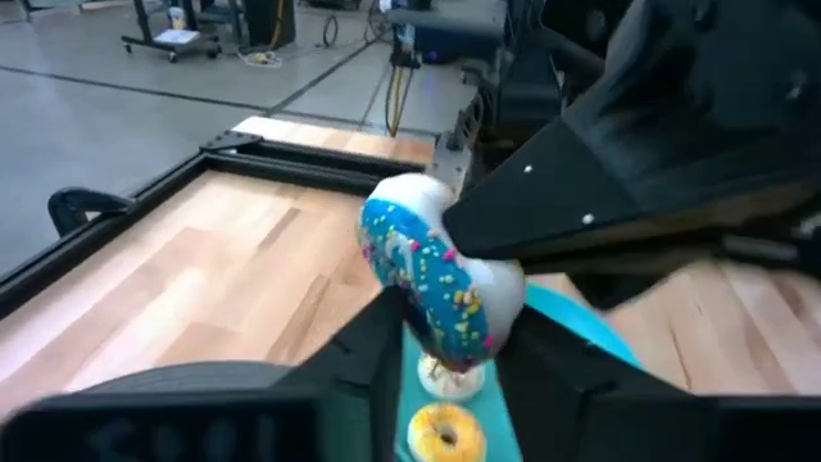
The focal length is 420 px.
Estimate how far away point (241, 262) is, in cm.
40.5
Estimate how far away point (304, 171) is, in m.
0.526
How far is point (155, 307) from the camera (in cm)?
35.2
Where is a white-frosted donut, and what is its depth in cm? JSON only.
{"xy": [452, 385], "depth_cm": 28.7}
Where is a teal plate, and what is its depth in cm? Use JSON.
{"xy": [552, 303], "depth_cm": 35.5}
